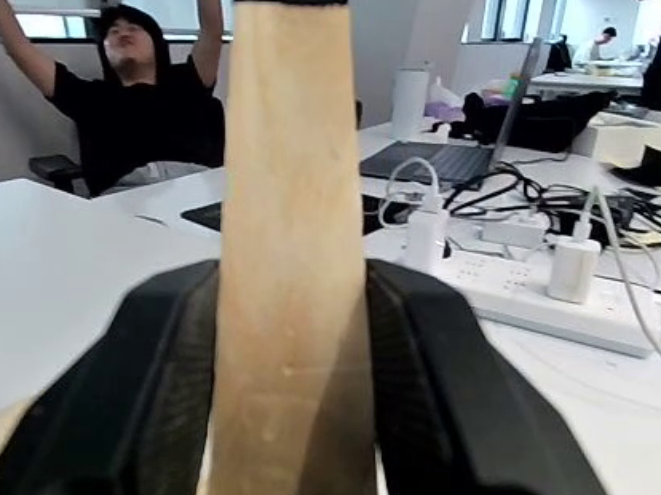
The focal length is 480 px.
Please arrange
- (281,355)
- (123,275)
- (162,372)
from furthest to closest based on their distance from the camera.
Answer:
(123,275) > (281,355) > (162,372)

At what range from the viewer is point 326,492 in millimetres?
76

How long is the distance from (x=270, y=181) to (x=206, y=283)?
2.5 cm

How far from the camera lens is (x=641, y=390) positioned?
0.37 m

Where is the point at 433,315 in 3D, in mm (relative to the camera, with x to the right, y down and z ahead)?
(14, 10, 70)

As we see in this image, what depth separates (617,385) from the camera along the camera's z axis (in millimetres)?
371

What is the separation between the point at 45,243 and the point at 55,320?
201 millimetres

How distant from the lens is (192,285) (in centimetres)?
7.4

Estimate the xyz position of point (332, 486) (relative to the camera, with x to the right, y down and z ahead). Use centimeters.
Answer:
(0.0, 3.8, 7.7)

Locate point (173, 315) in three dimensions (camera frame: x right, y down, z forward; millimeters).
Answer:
(-22, 10, 66)

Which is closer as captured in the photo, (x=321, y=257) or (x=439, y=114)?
(x=321, y=257)

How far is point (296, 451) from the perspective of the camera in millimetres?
78

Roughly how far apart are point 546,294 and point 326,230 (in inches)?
15.95

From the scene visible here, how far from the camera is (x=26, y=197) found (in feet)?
2.35

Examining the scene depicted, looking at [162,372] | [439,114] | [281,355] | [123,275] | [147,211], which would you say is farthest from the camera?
[439,114]

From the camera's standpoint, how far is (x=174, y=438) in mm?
61

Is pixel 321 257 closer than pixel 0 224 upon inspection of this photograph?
Yes

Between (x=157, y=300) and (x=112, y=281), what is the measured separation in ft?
1.50

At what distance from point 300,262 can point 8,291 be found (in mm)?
475

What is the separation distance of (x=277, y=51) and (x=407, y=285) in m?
0.06

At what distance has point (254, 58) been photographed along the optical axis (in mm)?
102

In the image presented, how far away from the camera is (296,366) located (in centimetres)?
8.2

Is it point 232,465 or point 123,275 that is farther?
point 123,275
